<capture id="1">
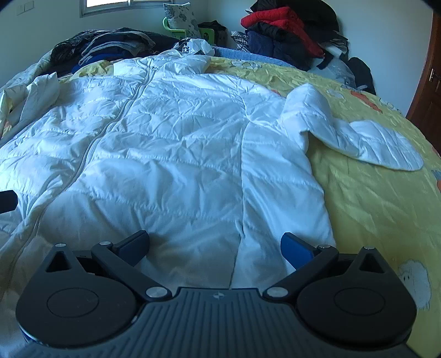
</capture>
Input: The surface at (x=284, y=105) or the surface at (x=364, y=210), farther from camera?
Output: the surface at (x=284, y=105)
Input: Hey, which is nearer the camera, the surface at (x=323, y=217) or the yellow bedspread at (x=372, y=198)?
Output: the surface at (x=323, y=217)
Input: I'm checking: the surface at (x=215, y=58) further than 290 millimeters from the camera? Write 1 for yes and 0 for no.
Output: 1
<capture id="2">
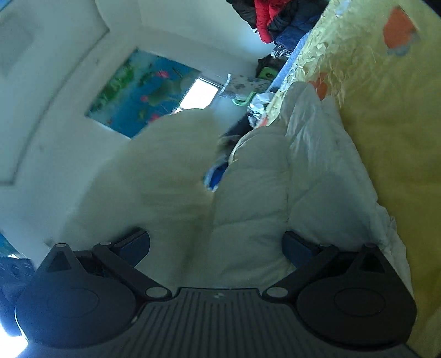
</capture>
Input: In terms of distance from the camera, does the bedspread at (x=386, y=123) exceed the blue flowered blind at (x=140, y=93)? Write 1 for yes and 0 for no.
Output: 0
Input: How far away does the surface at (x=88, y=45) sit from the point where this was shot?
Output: ~1846 millimeters
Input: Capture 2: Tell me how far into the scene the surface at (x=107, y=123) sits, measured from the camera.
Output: ~2277 millimeters
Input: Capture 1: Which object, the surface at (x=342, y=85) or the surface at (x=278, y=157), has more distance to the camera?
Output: the surface at (x=342, y=85)
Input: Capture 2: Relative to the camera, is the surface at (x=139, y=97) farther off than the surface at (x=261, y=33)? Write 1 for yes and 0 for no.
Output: 1
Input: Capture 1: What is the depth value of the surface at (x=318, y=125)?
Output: ~222 millimeters
